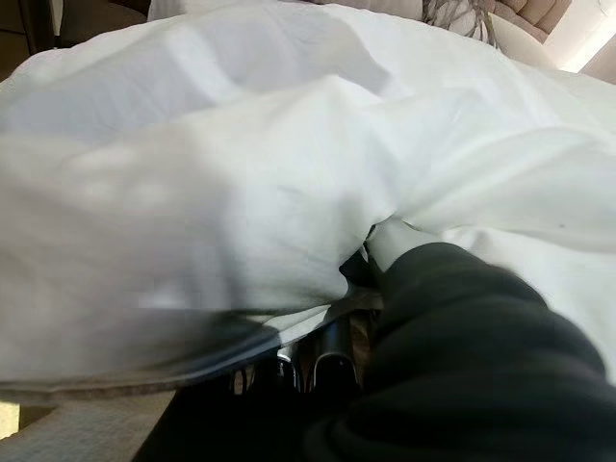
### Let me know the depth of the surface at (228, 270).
65 mm

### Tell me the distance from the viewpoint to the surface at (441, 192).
83 mm

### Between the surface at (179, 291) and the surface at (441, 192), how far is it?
72 mm

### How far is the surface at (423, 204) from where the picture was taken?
83 mm

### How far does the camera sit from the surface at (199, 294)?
66 mm

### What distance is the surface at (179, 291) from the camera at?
65 mm

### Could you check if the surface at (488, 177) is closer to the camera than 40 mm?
no

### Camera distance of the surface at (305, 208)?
67 mm

